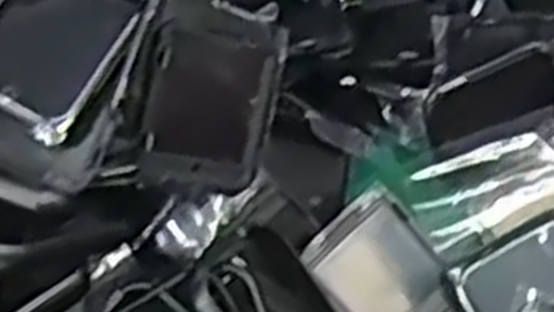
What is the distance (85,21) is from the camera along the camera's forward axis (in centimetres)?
24.5

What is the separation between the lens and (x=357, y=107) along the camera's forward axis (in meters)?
0.291

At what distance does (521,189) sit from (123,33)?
0.112 metres

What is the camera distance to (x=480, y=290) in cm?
26.8

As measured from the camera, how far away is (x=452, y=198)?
27.4 centimetres

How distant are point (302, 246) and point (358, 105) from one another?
47mm

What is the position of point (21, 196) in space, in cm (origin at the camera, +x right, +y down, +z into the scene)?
(-5.7, 0.9, 23.4)

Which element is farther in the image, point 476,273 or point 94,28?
point 476,273

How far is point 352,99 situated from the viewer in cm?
29.2

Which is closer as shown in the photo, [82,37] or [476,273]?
[82,37]

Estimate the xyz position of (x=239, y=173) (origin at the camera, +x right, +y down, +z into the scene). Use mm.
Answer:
(-9, 5, 260)

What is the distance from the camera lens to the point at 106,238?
0.242 meters

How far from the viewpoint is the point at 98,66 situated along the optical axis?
9.53 inches

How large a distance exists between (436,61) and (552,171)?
4.4cm

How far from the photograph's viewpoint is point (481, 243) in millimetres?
273

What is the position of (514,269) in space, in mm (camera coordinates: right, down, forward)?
(63, 30, 268)

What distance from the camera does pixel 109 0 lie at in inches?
9.74

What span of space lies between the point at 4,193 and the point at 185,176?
0.043 meters

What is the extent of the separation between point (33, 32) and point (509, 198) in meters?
0.129
